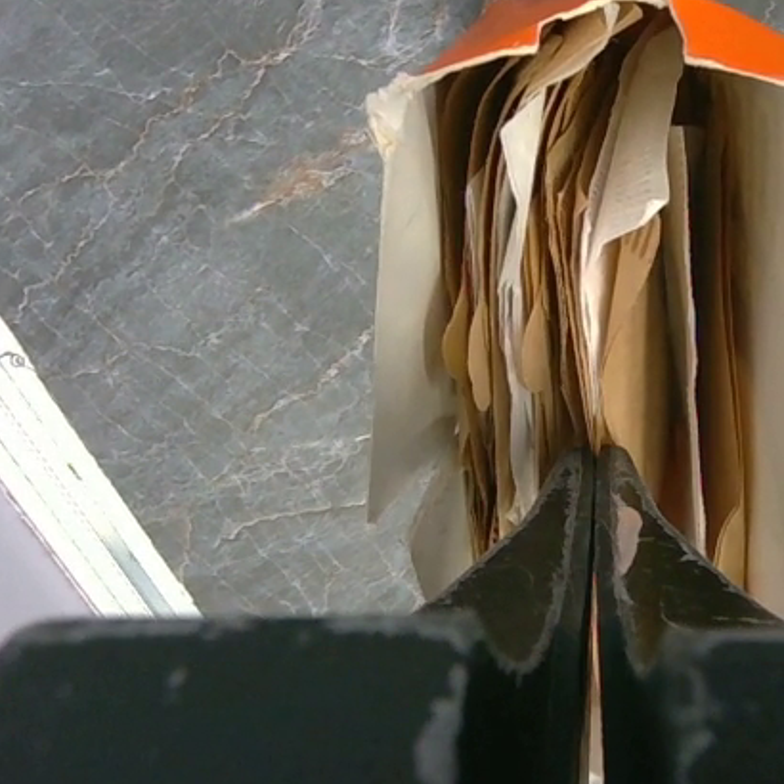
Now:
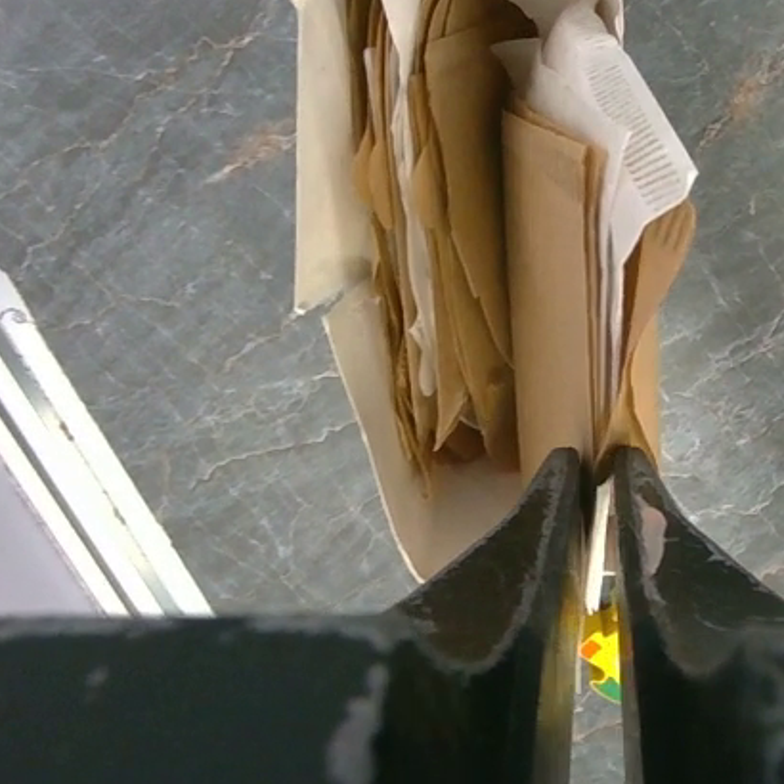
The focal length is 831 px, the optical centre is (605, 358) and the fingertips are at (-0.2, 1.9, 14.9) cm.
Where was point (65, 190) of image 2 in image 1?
[66, 224]
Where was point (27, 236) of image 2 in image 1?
[23, 274]
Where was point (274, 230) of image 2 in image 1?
[312, 278]
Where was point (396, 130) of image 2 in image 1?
[504, 291]
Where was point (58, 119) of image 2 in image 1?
[55, 143]
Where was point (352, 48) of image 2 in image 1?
[446, 176]
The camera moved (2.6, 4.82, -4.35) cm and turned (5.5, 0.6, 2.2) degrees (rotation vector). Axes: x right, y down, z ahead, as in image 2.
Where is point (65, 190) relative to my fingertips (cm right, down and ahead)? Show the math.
Match in image 1: (66, 224)
Lens distortion: small
Without the rotation = (66, 224) rotated by (-5.5, -0.6, -2.2) degrees = (56, 325)
Disparity in y = 325 − 190 = 135 px
Pixels from centre = 325 − 358 = -33 px
Depth = (focal length × move down − pixels from centre × move ahead) / disparity = (831 × 4.82 − (-33) × (-4.35)) / 135 = (4005.42 − 143.55) / 135 = 3861.87 / 135 = 28.6 cm
Right of the camera ≈ -18.8 cm
Down from the camera ≈ -5.9 cm
From the fingertips = (right, down, depth) − fingertips = (-18.8, -5.9, 28.6) − (-0.2, 1.9, 14.9) = (-18.6, -7.8, 13.7) cm
Between the fingers? no
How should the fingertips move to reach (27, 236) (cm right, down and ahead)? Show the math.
Match in image 1: (23, 274)
Lens distortion: small
Without the rotation = (23, 274) rotated by (-5.5, -0.6, -2.2) degrees = (11, 376)
Disparity in y = 376 − 236 = 140 px
Pixels from centre = 376 − 358 = 18 px
Depth = (focal length × move down − pixels from centre × move ahead) / disparity = (831 × 4.82 − 18 × (-4.35)) / 140 = (4005.42 − (-78.3)) / 140 = 4083.72 / 140 = 29.2 cm
Right of the camera ≈ -20.6 cm
Down from the camera ≈ -4.3 cm
From the fingertips = (right, down, depth) − fingertips = (-20.6, -4.3, 29.2) − (-0.2, 1.9, 14.9) = (-20.4, -6.2, 14.3) cm
Between the fingers? no
